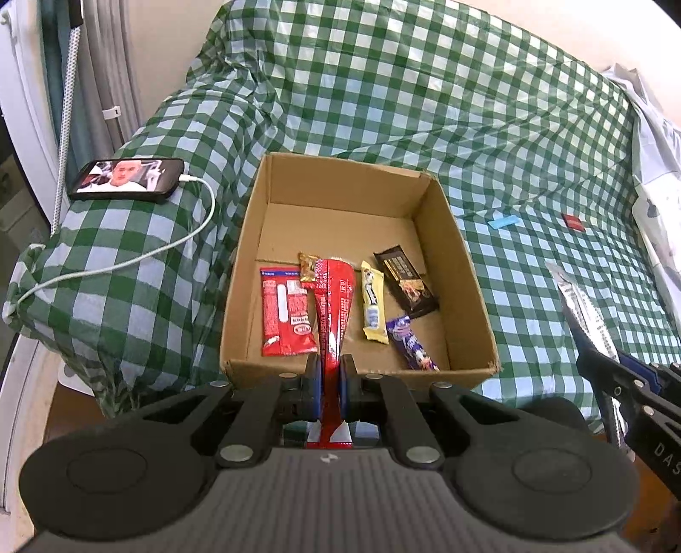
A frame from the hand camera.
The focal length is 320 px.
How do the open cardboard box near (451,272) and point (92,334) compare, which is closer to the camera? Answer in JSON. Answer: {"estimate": "point (92,334)"}
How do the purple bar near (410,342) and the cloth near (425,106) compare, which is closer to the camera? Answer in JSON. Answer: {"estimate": "purple bar"}
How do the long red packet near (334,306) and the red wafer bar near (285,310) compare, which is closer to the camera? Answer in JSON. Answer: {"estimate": "long red packet"}
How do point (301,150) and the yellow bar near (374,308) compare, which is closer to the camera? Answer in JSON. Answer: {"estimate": "yellow bar near (374,308)"}
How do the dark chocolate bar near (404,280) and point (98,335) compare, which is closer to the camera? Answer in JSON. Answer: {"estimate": "point (98,335)"}
